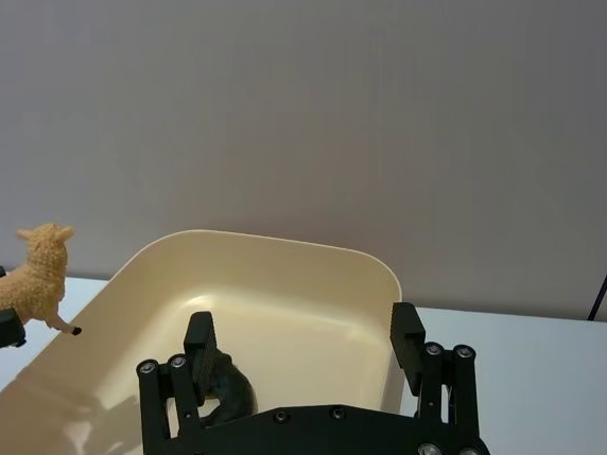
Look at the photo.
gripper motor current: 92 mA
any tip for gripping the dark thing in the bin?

grip gently, avoid hitting the bin walls

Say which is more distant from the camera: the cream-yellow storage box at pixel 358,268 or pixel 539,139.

cream-yellow storage box at pixel 358,268

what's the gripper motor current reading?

The gripper motor current reads 92 mA.

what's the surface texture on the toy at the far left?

bumpy, wool-like

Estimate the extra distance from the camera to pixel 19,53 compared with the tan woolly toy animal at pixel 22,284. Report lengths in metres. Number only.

0.095

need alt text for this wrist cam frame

A black two-fingered gripper over a pale bin with a dark object inside, while a toy animal is held at the left edge.

